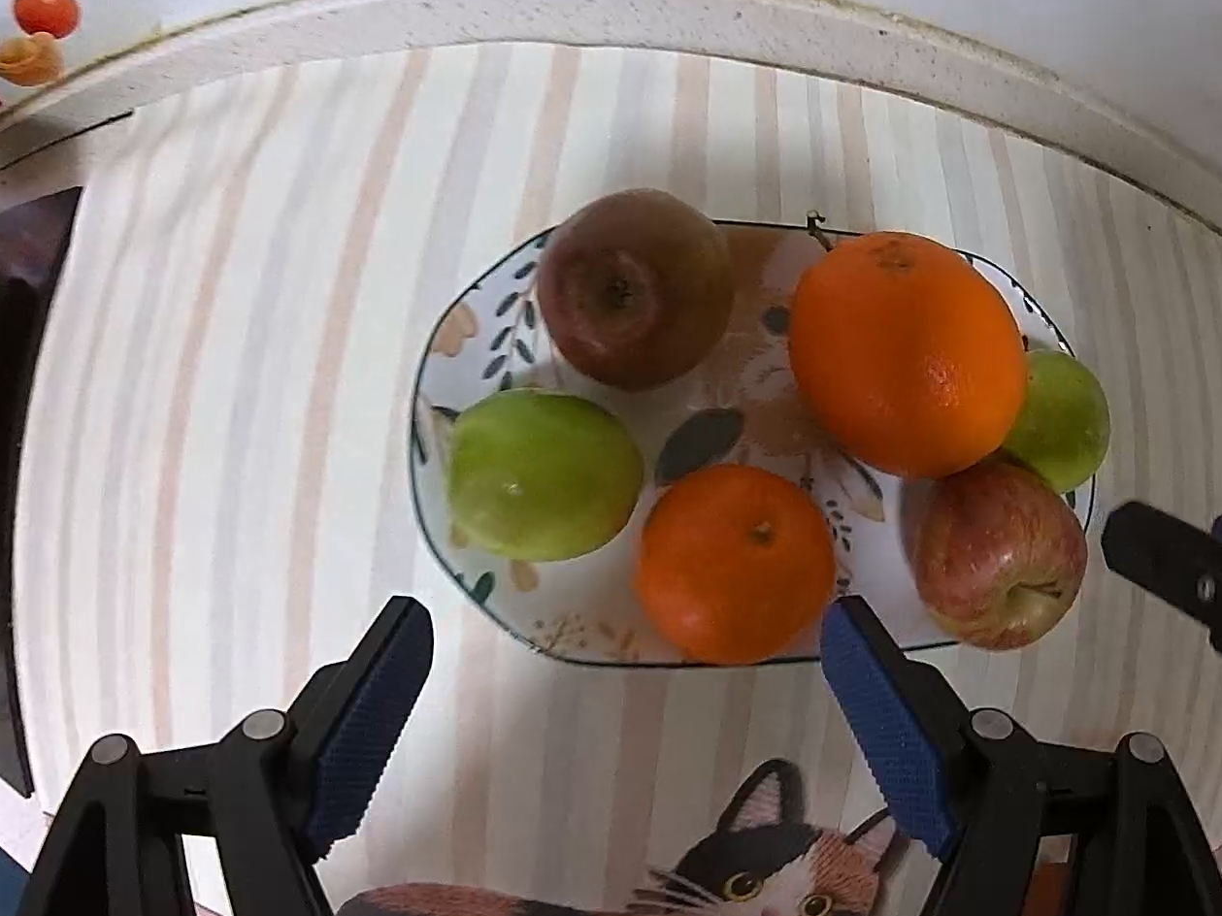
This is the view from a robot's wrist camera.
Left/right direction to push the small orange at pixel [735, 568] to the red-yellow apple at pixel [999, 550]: right.
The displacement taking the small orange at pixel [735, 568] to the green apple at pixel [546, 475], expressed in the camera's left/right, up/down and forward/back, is 5.2 cm to the left, 2.6 cm up and 0.2 cm forward.
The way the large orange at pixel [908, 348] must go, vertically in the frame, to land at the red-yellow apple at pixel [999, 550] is down.
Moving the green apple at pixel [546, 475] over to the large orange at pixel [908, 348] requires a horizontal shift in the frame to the right.
